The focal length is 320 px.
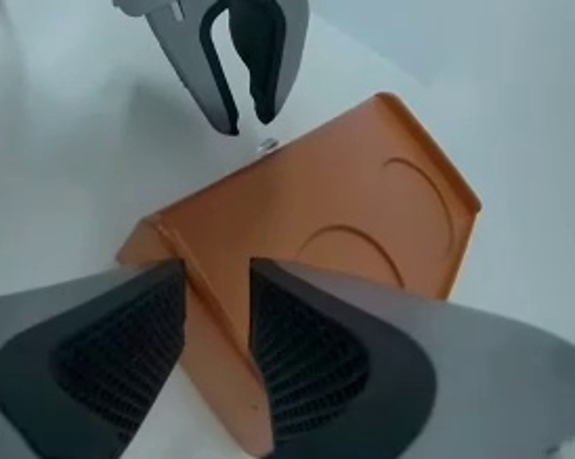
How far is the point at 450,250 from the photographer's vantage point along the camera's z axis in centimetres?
23.7

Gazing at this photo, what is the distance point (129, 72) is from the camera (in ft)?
0.708

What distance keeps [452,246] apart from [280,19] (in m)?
0.203

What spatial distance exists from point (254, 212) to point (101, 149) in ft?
0.392

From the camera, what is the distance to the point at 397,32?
0.656m

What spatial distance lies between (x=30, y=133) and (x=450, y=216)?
1.034 ft

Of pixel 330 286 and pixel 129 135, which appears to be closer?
pixel 330 286

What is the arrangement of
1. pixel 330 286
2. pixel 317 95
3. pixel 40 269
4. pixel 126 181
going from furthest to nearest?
pixel 317 95 > pixel 126 181 > pixel 40 269 > pixel 330 286

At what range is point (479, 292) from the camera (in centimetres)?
37.0

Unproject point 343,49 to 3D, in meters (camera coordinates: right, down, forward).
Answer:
(0.091, -0.253, 0.410)

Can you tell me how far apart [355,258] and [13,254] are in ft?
0.608

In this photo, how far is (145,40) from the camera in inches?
9.19

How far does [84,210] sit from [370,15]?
938 mm

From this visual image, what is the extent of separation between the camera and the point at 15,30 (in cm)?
16.1

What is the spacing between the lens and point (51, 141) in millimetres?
167

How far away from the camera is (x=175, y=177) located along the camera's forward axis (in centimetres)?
21.2

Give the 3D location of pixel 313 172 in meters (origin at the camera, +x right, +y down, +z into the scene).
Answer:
(0.016, -0.033, 0.191)

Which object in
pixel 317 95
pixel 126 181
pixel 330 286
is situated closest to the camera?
pixel 330 286

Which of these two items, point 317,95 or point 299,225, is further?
point 317,95

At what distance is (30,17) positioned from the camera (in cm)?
17.0

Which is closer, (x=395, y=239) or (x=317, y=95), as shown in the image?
(x=395, y=239)

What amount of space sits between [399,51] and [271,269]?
71.9 cm

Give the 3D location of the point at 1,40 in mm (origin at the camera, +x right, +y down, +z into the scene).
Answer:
(-226, -130, 153)
